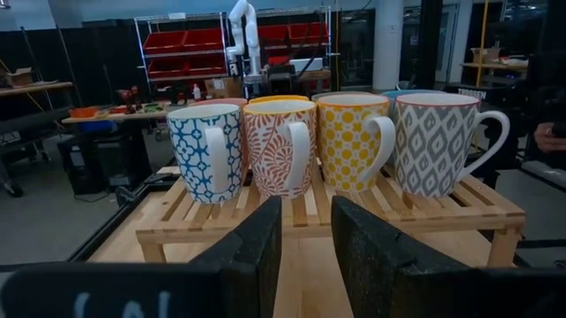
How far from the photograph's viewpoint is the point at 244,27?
3.041m

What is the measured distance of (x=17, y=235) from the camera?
264.7 cm

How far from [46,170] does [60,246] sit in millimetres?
2532

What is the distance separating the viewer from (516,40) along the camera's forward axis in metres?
4.803

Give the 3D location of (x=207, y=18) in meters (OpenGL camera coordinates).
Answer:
(-1.318, 2.430, -4.817)

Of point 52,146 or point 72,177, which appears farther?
point 52,146

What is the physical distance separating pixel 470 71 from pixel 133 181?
19.233ft

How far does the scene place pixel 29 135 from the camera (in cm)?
382.5

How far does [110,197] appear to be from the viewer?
3.262 meters

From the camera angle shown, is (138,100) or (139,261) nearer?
(139,261)

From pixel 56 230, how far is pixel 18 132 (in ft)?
6.664

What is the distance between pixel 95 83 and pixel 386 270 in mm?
5821

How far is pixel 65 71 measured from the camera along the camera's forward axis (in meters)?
4.619

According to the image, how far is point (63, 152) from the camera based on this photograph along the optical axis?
322.4cm

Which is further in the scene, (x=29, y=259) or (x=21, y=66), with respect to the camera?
(x=21, y=66)

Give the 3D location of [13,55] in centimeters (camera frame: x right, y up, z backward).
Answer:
(-424.8, 166.5, -444.4)

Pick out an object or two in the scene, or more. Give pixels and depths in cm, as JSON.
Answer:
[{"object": "patterned white mugs", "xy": [282, 145], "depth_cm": 29.8}]

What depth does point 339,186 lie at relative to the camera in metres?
0.349
